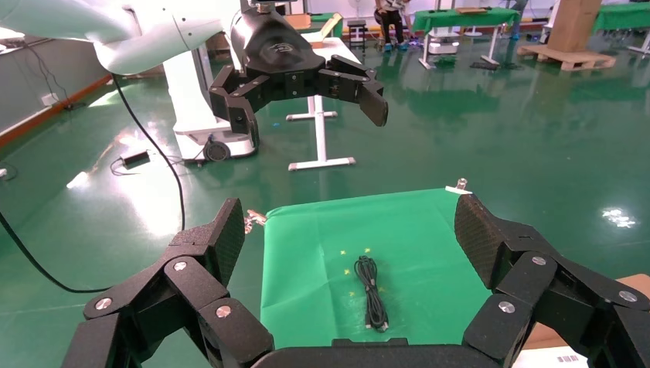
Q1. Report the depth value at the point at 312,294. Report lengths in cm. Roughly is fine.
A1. 72

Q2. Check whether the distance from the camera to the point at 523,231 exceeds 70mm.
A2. Yes

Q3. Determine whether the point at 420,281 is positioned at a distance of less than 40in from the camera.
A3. Yes

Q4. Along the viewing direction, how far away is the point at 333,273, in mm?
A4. 760

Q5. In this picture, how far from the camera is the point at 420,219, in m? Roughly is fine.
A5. 0.91

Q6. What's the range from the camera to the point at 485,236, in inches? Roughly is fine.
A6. 5

